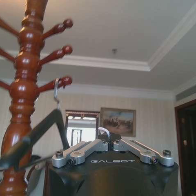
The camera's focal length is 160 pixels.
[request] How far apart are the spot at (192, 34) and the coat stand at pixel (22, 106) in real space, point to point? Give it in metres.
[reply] 2.163 m
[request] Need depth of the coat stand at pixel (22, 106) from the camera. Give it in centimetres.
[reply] 47.4 cm
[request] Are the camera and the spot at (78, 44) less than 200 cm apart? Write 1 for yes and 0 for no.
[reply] 0
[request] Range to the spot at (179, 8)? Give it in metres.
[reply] 1.738 m
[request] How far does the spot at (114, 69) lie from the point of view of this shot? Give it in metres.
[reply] 2.902 m
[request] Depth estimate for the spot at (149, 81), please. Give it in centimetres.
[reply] 341.0 cm
